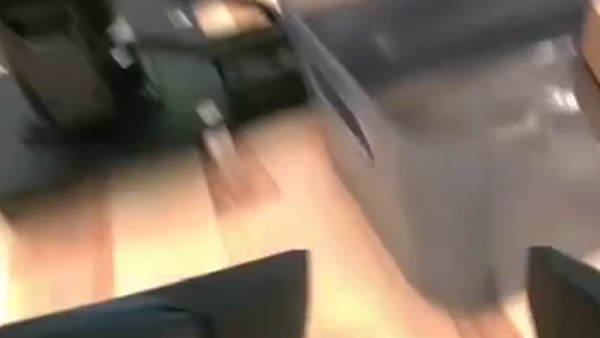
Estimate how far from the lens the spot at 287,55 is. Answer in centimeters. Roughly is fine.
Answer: It's roughly 29 cm from the lens.
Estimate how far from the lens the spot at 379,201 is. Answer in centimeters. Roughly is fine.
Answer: It's roughly 20 cm from the lens.
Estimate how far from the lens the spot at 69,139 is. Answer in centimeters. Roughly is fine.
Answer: It's roughly 27 cm from the lens.
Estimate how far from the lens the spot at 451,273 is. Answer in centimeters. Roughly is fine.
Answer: It's roughly 18 cm from the lens.
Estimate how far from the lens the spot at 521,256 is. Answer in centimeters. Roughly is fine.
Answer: It's roughly 18 cm from the lens.
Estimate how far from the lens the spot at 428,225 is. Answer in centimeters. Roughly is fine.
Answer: It's roughly 17 cm from the lens.
